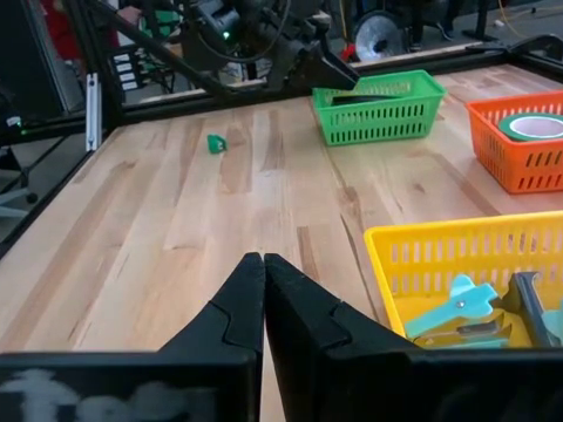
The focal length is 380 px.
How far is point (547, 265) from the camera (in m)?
0.243
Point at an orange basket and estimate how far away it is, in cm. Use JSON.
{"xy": [560, 164], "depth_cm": 31.6}
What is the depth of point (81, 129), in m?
0.763
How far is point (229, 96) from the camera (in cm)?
72.2
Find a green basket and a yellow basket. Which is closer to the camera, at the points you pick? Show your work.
Green basket: pixel (388, 118), depth ≈ 46.3 cm
Yellow basket: pixel (555, 244), depth ≈ 23.7 cm
Comparison: 23.7 < 46.3
Answer: yellow basket
